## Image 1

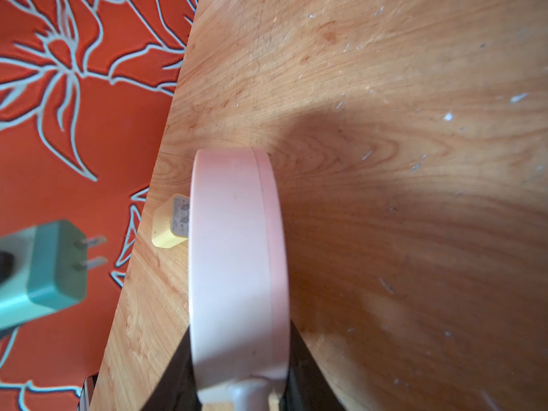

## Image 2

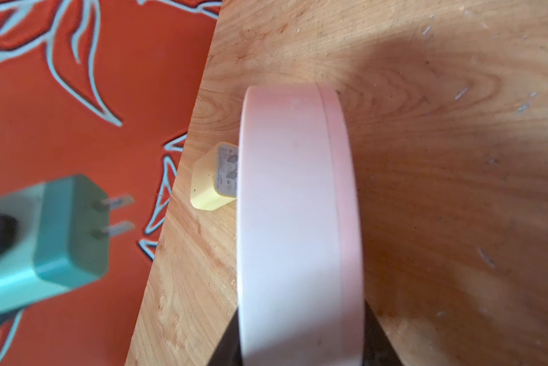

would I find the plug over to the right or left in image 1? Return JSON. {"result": "left"}
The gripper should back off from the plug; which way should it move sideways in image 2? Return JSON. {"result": "right"}
